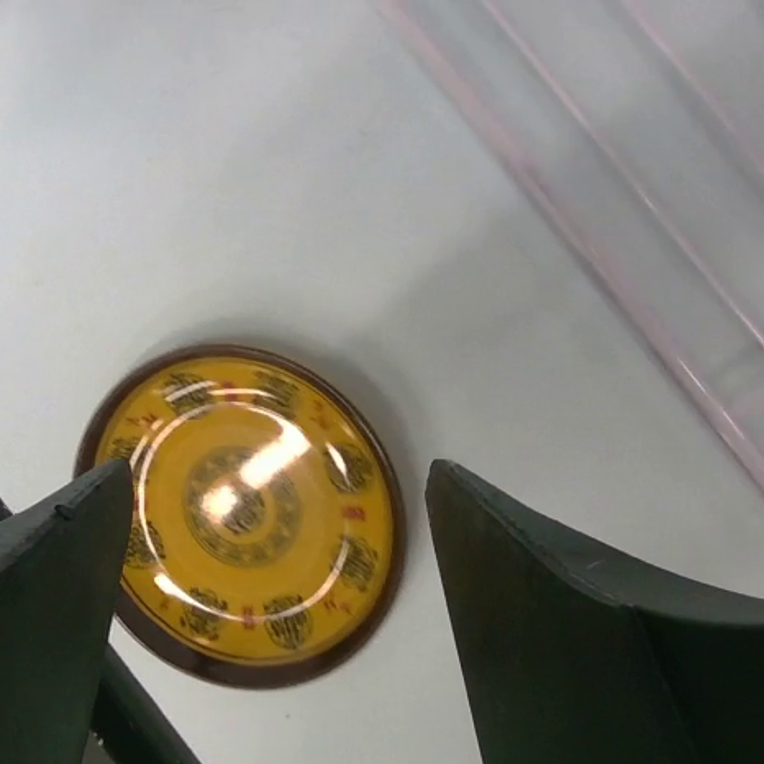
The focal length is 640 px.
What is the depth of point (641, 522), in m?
0.234
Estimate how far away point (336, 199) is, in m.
0.252
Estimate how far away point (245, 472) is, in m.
0.271
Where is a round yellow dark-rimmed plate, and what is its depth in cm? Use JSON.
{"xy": [261, 574], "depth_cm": 27.7}
